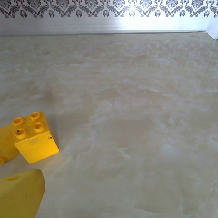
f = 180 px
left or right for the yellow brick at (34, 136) left
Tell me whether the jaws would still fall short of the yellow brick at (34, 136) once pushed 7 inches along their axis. no
